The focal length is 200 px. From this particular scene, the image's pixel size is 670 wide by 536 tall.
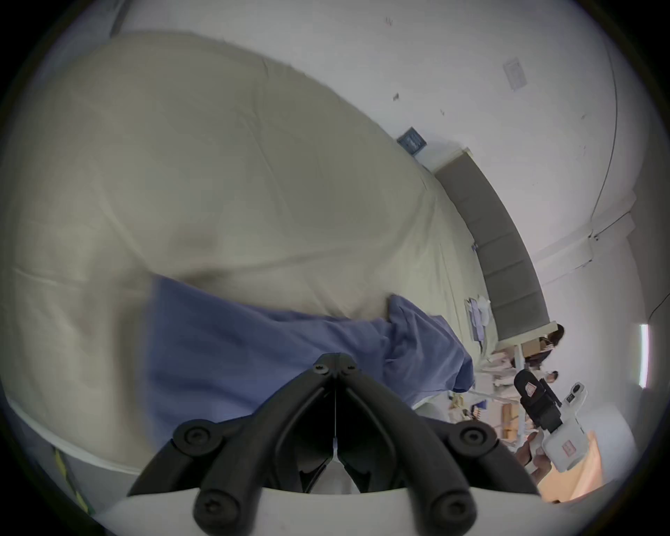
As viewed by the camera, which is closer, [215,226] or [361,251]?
[215,226]

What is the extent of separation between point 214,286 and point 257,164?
17.1 cm

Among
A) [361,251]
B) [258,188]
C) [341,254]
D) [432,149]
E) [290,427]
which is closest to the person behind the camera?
[290,427]

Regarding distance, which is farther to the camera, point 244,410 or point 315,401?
point 244,410

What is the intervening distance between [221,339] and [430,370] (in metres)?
0.234

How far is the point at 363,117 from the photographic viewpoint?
0.701 meters

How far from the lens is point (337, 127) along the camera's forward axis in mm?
450

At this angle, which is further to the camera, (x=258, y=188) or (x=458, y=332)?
(x=458, y=332)

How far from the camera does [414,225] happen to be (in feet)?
1.597

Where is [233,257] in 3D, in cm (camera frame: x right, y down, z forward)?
(-9.4, -1.0, 16.9)

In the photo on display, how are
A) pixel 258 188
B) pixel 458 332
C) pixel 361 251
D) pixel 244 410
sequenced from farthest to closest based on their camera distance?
1. pixel 458 332
2. pixel 361 251
3. pixel 258 188
4. pixel 244 410

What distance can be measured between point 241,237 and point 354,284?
150mm

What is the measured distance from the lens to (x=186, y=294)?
0.116m

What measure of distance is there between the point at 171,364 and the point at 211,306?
0.055m

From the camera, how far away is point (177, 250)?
13.6 centimetres

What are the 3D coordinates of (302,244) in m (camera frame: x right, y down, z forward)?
(-0.038, -0.029, 0.227)

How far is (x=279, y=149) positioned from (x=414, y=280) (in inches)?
13.46

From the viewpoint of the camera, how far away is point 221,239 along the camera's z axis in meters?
0.167

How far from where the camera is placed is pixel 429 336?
23.8 cm

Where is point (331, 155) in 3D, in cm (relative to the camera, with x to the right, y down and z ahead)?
(-0.8, -22.6, 35.6)

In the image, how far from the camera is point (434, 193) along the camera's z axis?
2.716 ft

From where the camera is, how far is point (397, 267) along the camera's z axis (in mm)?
350

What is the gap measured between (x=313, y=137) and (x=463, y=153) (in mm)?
1224
